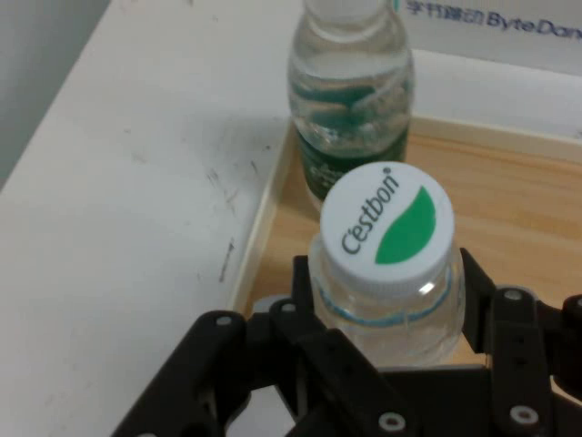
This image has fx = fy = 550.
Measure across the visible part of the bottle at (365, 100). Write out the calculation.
Physical size ≈ 5.7 cm
Edges: (289, 100), (411, 100)
Apparent size = 411 - 289 = 122 px
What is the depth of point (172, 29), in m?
0.46
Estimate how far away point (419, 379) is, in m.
0.12
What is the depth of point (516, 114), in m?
0.39
